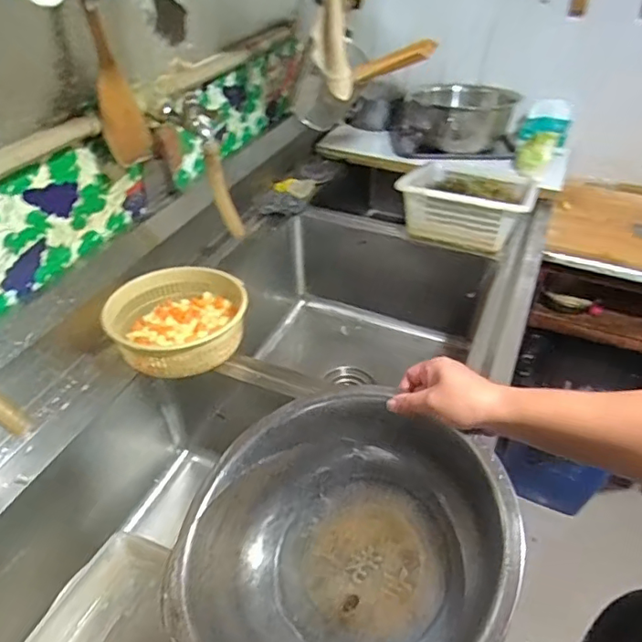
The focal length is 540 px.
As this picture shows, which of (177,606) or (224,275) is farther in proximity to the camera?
(224,275)

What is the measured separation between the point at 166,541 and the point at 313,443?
19.67 inches

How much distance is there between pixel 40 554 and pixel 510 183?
1171 millimetres

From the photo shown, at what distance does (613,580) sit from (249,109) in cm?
134.5

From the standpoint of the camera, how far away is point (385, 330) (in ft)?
4.01

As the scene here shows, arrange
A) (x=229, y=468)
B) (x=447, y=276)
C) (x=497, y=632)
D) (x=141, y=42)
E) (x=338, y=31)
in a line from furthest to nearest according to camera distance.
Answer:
(x=447, y=276) > (x=338, y=31) > (x=141, y=42) > (x=229, y=468) > (x=497, y=632)

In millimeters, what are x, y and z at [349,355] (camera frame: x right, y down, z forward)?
(64, 81, 1202)

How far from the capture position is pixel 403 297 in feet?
4.02

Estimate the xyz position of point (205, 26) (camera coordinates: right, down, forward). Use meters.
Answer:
(-0.192, -0.483, 0.952)

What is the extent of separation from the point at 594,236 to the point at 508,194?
0.723 ft

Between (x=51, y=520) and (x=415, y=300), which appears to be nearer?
(x=51, y=520)

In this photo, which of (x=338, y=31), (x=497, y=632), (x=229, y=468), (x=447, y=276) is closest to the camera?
(x=497, y=632)

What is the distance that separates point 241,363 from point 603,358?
3.171 ft

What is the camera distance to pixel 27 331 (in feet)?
2.36

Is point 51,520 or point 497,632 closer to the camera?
point 497,632

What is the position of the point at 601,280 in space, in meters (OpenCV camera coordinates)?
(0.635, -0.087, 1.216)

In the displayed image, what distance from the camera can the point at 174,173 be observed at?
0.99 m

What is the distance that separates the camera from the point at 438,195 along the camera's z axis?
3.327ft

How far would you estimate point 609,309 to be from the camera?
4.193 ft

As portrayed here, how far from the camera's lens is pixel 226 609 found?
48.6cm

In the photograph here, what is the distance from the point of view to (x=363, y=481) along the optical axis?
584 mm

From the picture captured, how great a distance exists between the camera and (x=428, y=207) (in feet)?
3.45

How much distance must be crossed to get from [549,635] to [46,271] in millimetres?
1282
